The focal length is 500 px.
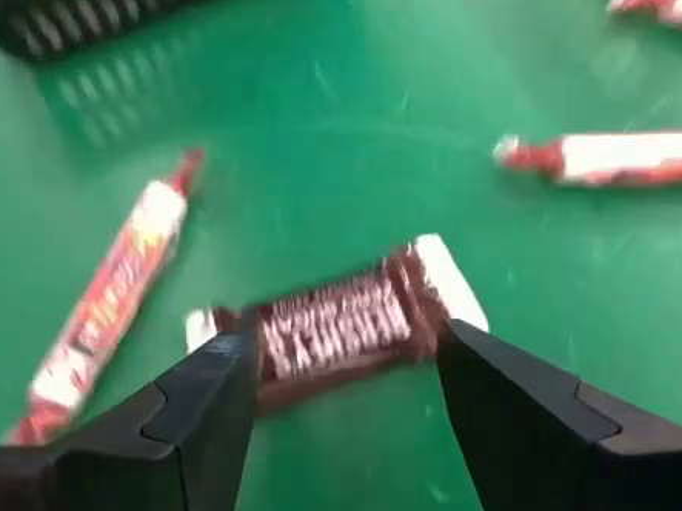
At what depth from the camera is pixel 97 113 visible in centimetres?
16.3

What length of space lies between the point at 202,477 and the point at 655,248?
131 millimetres

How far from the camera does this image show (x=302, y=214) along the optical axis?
0.478 ft

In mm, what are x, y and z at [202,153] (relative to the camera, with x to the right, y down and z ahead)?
(-44, -32, 155)

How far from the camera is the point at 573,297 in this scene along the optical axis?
5.28 inches

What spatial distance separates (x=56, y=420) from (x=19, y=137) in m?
0.097

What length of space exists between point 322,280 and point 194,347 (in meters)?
0.038

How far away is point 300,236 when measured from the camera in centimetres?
14.3

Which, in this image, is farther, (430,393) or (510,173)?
(510,173)

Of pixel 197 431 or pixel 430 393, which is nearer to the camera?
pixel 197 431

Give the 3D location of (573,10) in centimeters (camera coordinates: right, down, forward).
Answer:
(7.8, -8.3, 17.3)

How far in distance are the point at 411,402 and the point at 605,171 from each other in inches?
3.18

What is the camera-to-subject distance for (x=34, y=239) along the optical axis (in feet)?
0.475

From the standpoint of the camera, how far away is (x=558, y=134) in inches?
6.03

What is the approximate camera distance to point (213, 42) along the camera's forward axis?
0.571 ft

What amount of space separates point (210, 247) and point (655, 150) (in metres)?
0.124

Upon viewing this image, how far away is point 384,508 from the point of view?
115mm

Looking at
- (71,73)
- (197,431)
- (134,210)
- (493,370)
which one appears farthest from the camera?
(71,73)

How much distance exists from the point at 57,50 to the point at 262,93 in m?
0.074

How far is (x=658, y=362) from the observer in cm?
12.7

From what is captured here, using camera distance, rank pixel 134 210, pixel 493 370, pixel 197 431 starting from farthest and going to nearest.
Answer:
pixel 134 210, pixel 493 370, pixel 197 431

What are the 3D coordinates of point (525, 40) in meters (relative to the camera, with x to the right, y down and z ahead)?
(0.061, -0.071, 0.169)

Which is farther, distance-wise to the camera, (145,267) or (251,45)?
(251,45)
